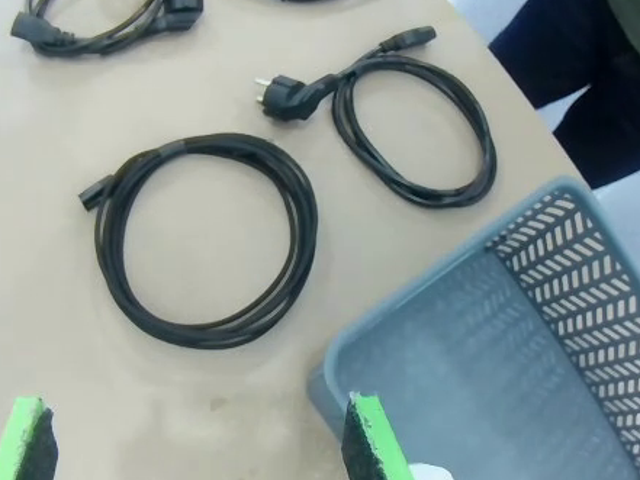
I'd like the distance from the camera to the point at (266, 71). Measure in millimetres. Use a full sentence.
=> The camera depth at the point at (266, 71) is 487 millimetres.
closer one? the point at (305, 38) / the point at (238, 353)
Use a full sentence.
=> The nearer to the camera, of the point at (305, 38) and the point at (238, 353), is the point at (238, 353).
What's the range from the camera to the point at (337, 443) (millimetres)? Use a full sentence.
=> In this image, the depth of the point at (337, 443) is roughly 368 millimetres.
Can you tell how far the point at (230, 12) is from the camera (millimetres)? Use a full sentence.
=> Measured from the camera, the point at (230, 12) is 502 millimetres away.
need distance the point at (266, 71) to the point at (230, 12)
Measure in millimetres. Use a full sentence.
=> Going straight from the point at (266, 71) to the point at (230, 12) covers 84 millimetres.
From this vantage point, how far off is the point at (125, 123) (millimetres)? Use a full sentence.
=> The camera is separated from the point at (125, 123) by 449 millimetres.
